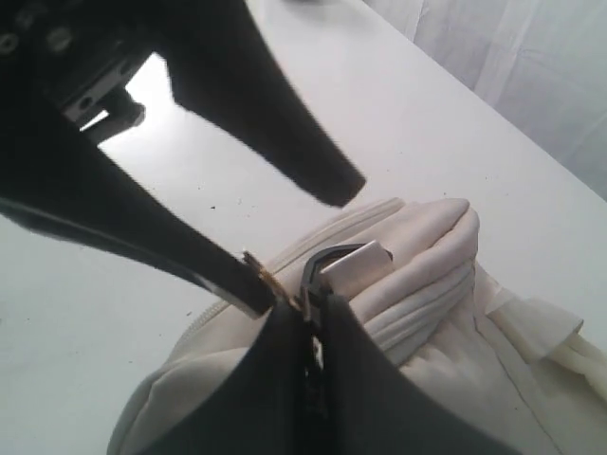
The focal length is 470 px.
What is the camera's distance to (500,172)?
2.038 feet

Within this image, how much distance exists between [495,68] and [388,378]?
882 mm

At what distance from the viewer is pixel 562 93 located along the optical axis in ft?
2.42

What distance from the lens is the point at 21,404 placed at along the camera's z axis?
339 millimetres

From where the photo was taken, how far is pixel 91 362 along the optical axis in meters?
0.37

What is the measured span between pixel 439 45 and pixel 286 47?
1.124 feet

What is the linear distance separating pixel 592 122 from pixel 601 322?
0.37 meters

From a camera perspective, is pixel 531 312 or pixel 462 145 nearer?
pixel 531 312

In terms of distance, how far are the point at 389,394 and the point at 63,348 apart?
37.0 cm

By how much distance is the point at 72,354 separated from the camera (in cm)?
37.0

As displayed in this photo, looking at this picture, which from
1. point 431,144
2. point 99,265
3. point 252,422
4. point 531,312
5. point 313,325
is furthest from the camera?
point 431,144

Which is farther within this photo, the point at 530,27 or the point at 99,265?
the point at 530,27

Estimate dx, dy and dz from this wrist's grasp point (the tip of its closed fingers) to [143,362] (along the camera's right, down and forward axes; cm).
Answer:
(-12.6, 8.8, 25.0)

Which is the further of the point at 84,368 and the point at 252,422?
the point at 84,368

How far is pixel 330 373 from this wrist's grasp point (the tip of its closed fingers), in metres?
0.04

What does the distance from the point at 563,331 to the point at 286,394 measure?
28.6 cm

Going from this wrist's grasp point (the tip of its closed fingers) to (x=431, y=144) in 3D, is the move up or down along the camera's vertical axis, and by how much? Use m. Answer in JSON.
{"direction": "up", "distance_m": 0.121}

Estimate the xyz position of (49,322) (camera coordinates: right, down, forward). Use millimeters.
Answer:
(-207, 94, 387)

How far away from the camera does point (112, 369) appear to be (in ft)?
1.19

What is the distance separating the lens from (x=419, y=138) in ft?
2.16

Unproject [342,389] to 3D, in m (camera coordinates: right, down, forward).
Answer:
(0.007, 0.029, 0.076)

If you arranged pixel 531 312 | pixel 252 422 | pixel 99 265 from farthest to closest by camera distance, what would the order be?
1. pixel 99 265
2. pixel 531 312
3. pixel 252 422

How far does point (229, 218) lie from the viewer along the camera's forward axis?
1.625 feet

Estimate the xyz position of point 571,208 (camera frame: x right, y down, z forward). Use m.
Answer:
(0.333, 0.001, 0.583)

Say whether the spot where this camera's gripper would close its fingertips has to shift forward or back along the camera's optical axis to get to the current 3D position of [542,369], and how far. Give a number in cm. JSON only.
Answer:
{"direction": "forward", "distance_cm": 17.8}

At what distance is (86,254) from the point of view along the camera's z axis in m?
0.44

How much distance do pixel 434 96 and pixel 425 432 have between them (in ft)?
2.47
